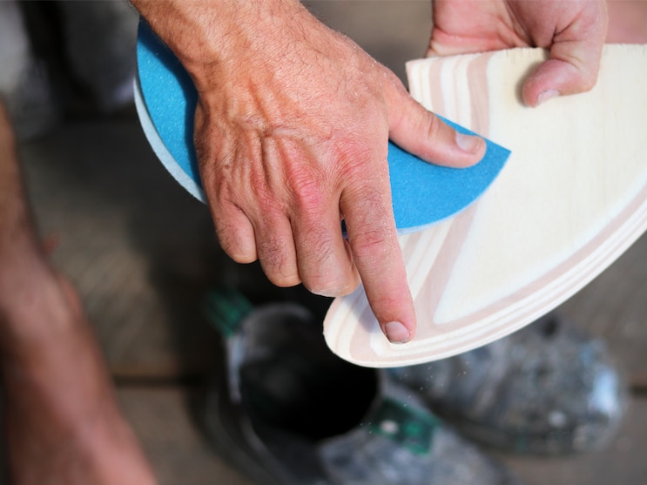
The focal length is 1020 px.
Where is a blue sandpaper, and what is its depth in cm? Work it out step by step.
Pixel: (406, 170)
Edges: (137, 97), (476, 196)
Span in the image = √((476 - 137)² + (196 - 97)²) = 353 px
Physical span ≈ 16.0 cm
Distance = focal length · physical span / span in the image = 1020 · 16.0 / 353 = 46.2 cm
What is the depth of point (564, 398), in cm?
66.6
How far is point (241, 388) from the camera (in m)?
0.606
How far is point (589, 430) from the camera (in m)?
0.659
